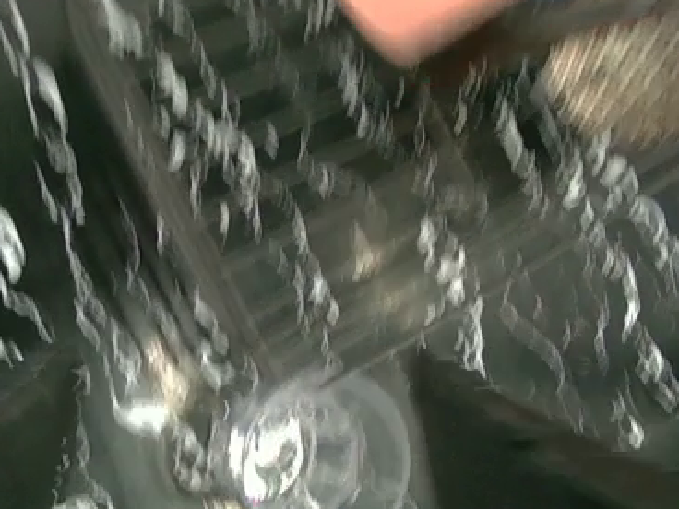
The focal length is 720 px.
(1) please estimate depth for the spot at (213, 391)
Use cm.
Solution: 40.0 cm, roughly.
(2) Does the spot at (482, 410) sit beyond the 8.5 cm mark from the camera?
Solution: Yes
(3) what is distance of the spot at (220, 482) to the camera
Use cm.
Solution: Depth: 39.2 cm.
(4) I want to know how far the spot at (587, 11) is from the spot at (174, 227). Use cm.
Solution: It's about 24.9 cm.
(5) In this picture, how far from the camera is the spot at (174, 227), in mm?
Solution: Looks like 408 mm.
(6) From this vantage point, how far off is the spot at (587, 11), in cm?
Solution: Around 38.9 cm.
